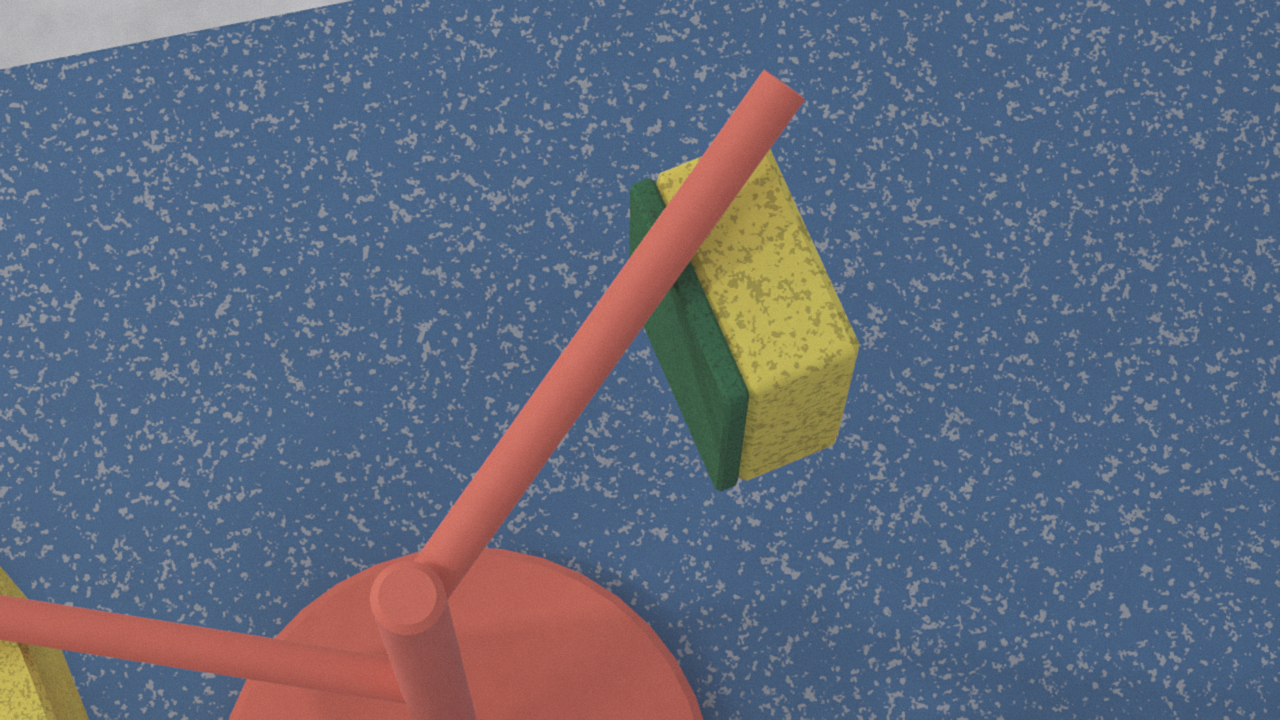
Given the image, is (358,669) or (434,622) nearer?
(434,622)

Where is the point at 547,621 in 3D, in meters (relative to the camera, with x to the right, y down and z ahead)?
(-0.029, 0.082, 1.097)

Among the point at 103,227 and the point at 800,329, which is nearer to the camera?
the point at 800,329

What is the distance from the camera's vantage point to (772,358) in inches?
31.36

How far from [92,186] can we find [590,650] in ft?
0.750

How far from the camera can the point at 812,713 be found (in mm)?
1104

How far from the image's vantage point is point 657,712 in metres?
1.090

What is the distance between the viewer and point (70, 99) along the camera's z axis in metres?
1.158

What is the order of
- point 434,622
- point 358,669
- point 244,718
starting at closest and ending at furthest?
point 434,622 < point 358,669 < point 244,718

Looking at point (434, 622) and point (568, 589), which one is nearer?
point (434, 622)

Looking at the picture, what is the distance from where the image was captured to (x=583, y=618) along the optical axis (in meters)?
1.098

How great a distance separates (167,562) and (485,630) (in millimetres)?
106

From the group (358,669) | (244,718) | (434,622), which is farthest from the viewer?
(244,718)

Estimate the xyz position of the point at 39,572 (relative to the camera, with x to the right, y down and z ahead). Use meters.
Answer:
(-0.192, 0.068, 1.115)

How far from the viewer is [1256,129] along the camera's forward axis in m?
1.157

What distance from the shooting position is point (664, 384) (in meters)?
1.133

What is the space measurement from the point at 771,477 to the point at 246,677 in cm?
27.0

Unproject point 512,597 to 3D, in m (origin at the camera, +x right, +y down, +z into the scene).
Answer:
(-0.040, 0.075, 1.099)

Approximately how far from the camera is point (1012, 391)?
44.58 inches

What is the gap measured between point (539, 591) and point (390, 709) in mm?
60

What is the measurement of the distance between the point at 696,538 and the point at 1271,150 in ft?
0.761

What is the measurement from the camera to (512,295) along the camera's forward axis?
3.741ft
